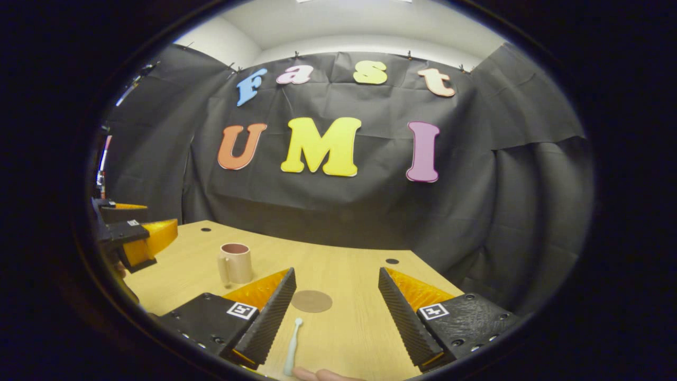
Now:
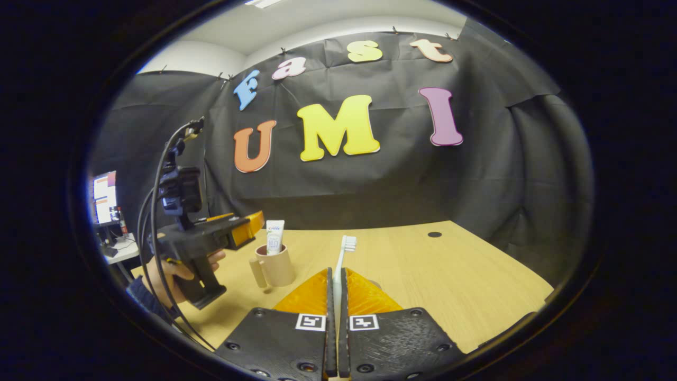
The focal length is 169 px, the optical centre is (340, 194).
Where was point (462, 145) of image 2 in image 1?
[436, 182]
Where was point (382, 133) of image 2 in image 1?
[362, 159]
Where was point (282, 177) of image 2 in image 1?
[259, 183]
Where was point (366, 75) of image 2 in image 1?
[364, 98]
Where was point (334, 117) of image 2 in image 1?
[321, 135]
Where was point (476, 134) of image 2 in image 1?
[452, 174]
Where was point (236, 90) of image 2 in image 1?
[239, 84]
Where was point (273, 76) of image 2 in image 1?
[277, 79]
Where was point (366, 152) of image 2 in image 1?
[343, 174]
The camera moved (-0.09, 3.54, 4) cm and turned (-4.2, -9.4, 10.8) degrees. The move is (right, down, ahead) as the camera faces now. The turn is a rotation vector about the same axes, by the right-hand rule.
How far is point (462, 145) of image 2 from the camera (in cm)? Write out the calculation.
In image 1: (436, 182)
Lens distortion: too large to triangulate
Depth ≈ 54.7 cm
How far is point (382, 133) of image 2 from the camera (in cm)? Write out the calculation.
In image 1: (362, 159)
Lens distortion: too large to triangulate
Depth ≈ 64.7 cm
